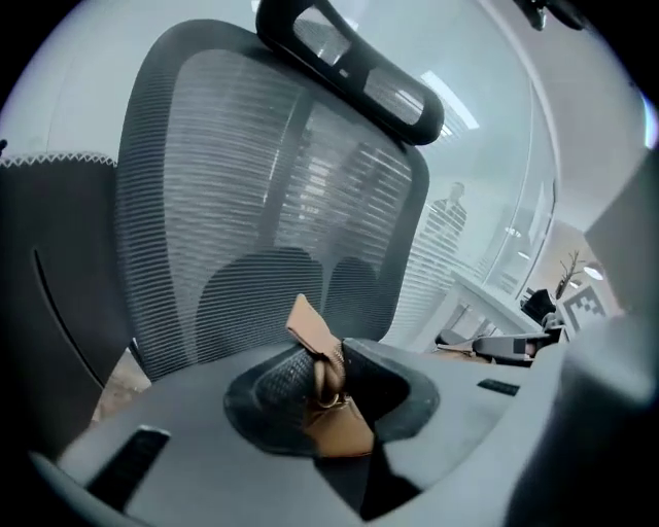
how much further is the point at (x=409, y=325) than the point at (x=375, y=302) from the cam
Options: 49.2 cm | 25.5 cm | 6.8 cm | 13.2 cm
Answer: 25.5 cm
How far from the camera would you say the point at (x=416, y=152) is?
Options: 27.5 cm | 162.0 cm | 49.7 cm | 89.7 cm
Answer: 27.5 cm
What's the range from the camera to the point at (x=352, y=273)?
Options: 46.8 cm | 15.5 cm | 27.0 cm
Answer: 27.0 cm
what is distance of the point at (x=372, y=225) to the camera
Options: 14.8 cm | 27.8 cm
Answer: 27.8 cm
Estimate how far the point at (x=417, y=136) lies from the point at (x=391, y=220) in the physical scene.
Options: 17.8 cm | 30.0 cm
Answer: 17.8 cm
The point at (x=391, y=220) — depth?
Options: 15.5 cm | 29.9 cm | 110.5 cm | 57.5 cm
Answer: 29.9 cm
